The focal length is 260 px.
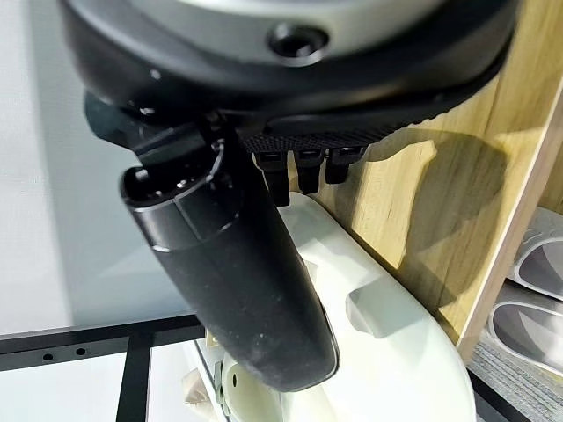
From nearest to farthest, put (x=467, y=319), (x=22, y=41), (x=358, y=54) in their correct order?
(x=358, y=54) → (x=467, y=319) → (x=22, y=41)

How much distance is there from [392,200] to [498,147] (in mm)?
60

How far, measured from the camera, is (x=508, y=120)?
10.3 cm

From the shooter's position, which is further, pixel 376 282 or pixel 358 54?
pixel 376 282

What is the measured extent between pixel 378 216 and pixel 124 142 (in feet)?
0.503

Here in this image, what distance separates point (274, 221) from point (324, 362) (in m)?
0.058

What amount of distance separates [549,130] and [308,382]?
0.125 m

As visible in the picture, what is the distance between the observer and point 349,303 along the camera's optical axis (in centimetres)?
12.9

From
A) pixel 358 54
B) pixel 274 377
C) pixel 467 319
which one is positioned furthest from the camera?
pixel 467 319

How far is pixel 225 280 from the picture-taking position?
0.214 ft

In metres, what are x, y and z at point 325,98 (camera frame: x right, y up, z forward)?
(0.008, 0.021, 0.047)

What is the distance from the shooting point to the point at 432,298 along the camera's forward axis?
14.1cm

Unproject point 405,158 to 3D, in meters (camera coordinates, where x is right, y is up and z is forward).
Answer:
(0.070, 0.034, 0.149)

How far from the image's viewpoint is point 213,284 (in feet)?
0.214

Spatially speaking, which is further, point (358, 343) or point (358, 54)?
point (358, 343)

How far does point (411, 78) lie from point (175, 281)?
6.7 centimetres

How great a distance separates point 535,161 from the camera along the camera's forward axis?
0.098m

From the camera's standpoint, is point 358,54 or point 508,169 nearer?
point 358,54

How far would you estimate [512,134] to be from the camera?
0.336 feet

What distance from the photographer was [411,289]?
0.500 ft

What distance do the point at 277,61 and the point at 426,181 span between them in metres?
0.123

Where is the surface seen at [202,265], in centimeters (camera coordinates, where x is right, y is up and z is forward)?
(-1.8, -1.1, 6.2)

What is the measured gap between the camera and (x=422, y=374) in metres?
0.106
